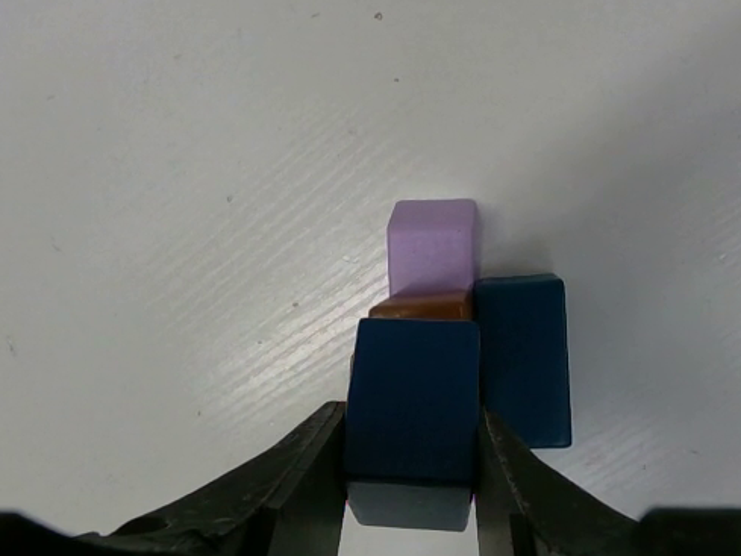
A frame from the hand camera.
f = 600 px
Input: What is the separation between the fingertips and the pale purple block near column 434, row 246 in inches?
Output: Roughly 3.0 inches
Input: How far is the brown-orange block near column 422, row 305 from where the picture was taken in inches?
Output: Roughly 7.1 inches
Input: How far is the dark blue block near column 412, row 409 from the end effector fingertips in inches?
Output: Roughly 0.7 inches
